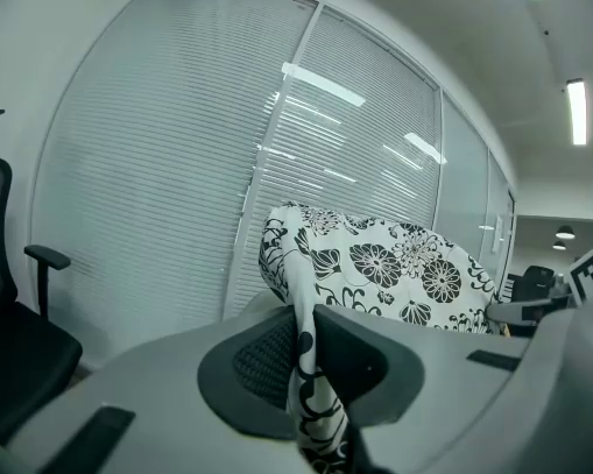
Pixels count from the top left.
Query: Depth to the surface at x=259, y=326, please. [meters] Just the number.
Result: 0.080
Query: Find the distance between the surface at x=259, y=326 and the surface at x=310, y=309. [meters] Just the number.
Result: 0.032
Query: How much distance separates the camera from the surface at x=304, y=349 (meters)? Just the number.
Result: 0.090
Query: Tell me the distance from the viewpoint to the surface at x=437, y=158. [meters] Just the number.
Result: 0.513
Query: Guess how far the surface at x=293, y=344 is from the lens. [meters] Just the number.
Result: 0.096
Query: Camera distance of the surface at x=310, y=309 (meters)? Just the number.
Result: 0.100
